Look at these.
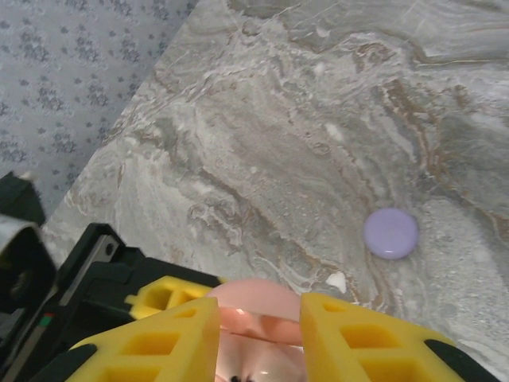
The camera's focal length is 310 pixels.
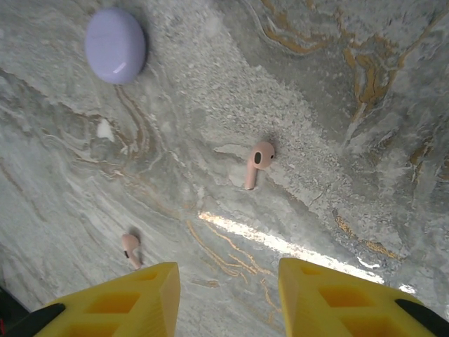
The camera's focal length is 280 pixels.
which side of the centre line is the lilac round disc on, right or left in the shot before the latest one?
right
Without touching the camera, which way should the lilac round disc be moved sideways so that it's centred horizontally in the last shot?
right
